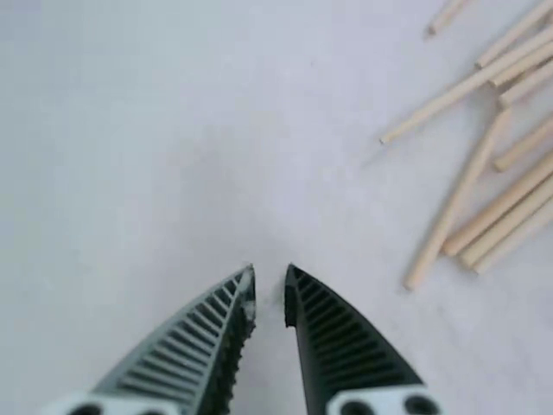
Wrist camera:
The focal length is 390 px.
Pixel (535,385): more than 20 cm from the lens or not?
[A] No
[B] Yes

A

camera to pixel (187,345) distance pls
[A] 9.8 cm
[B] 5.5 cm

A

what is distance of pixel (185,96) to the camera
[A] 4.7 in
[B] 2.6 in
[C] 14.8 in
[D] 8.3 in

D

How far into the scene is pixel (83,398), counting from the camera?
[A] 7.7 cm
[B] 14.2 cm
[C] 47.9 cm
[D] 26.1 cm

A

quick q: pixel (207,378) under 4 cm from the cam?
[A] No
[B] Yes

A

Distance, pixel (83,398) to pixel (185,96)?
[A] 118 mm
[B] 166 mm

B

